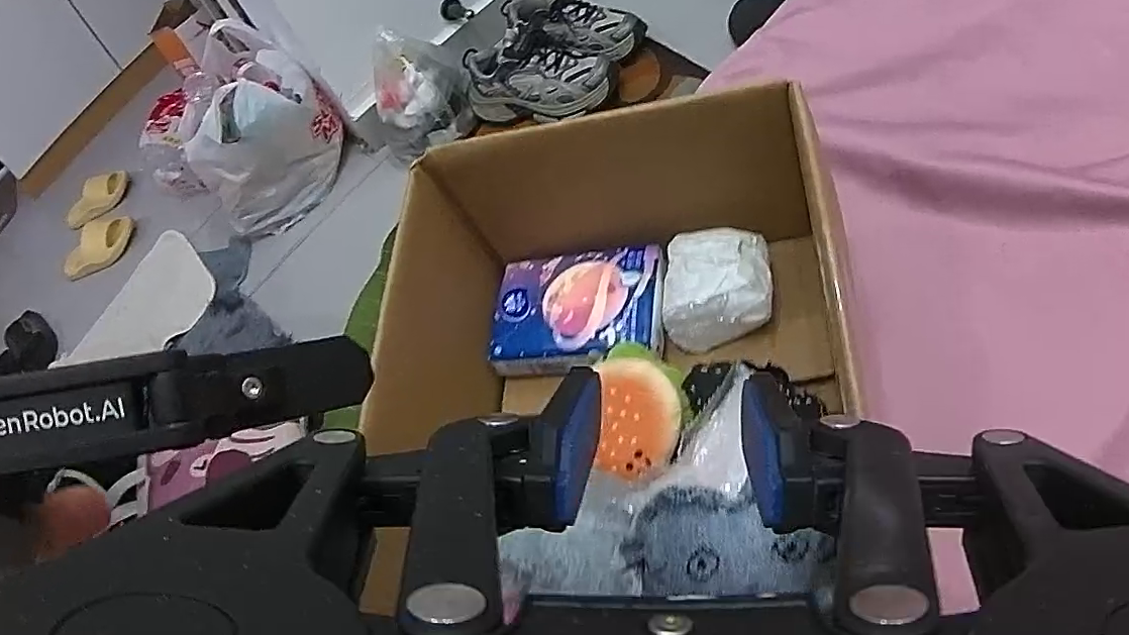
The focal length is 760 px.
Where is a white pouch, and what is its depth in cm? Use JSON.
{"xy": [717, 289], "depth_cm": 29.2}
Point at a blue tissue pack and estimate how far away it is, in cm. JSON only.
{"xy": [574, 304], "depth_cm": 31.0}
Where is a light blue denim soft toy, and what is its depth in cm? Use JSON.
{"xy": [700, 541], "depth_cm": 18.9}
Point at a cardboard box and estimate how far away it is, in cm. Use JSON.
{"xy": [609, 168], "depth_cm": 29.9}
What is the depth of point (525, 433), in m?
0.10
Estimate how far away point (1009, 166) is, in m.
0.32
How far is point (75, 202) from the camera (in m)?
1.57
